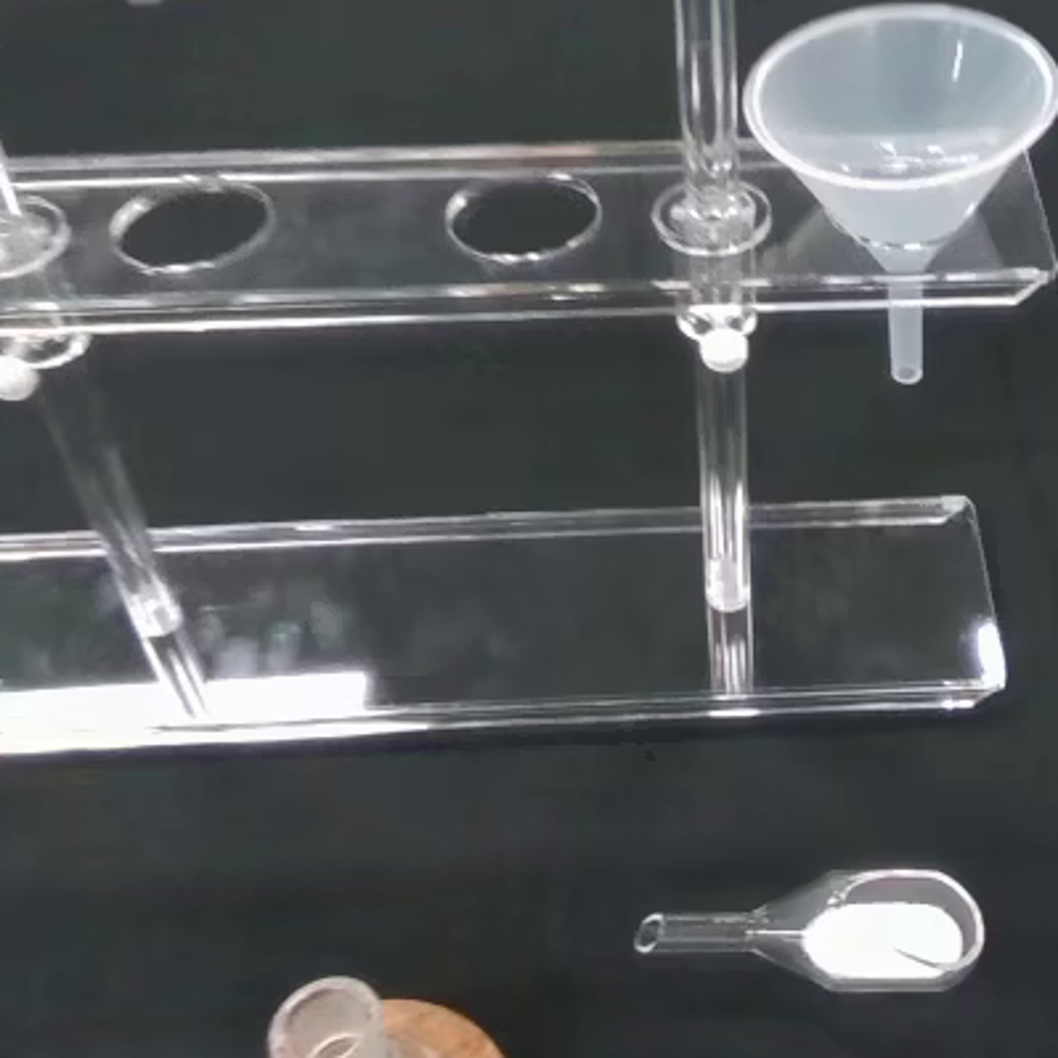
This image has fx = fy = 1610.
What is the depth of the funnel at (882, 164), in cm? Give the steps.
Physical size ≈ 7.3 cm
Edges: (745, 92), (973, 212)
Size in pixels = sqrt((973 - 745)^2 + (212 - 92)^2) = 258 px
Depth = focal length * physical size / size in pixels = 1610 * 7.3 / 258 = 45.6 cm
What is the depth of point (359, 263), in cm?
46.7
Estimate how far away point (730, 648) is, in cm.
59.0
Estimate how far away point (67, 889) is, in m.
0.524
